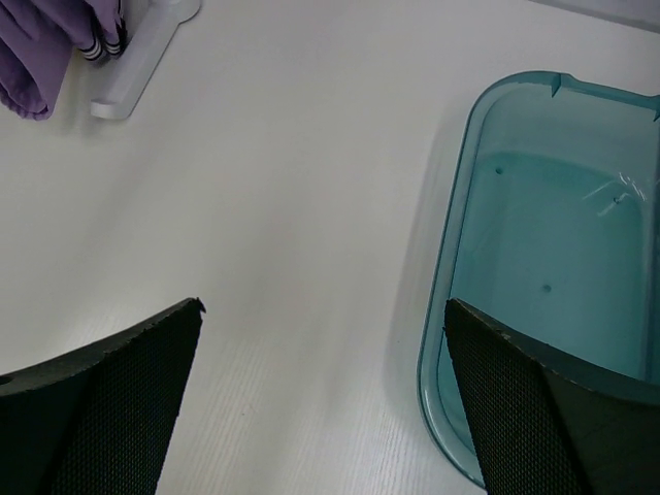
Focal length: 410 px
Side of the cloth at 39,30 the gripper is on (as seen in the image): right
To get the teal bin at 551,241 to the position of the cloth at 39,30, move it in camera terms 0.487 m to the left, 0.187 m up and 0.057 m back.
